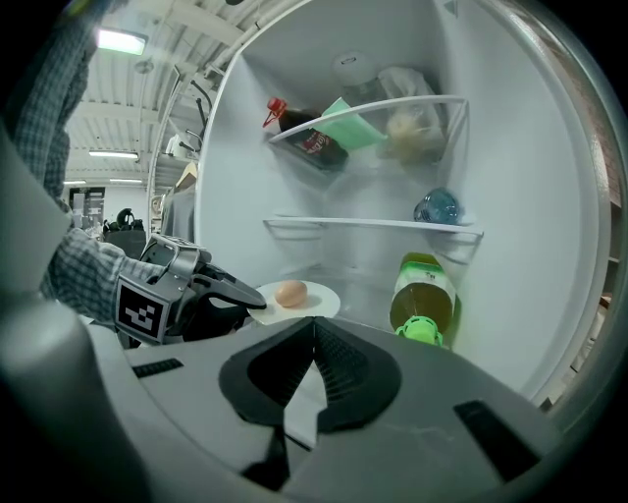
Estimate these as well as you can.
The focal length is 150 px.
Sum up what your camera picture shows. It shows an open fridge with bottles and other items inside, while a second gripper on the left reaches a plate with an egg on it.
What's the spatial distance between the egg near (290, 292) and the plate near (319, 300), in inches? 2.0 inches
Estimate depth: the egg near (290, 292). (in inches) 8.7 inches
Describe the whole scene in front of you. I'm facing the inside of an open white fridge with a few items on its shelves, including a cola bottle, a plastic bag and a blue round item, and a bottle with a green cap lower down. On the left, another gripper worn or held by someone in a checked sleeve is at a white plate with an egg on it. Behind that is a large room with ceiling lights.
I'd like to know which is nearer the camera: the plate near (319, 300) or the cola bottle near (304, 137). The plate
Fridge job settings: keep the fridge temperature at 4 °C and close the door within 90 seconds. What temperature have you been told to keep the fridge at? I've been told to keep the fridge at 4 °C.
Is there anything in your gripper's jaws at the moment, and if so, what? No, my gripper doesn't appear to be holding anything.
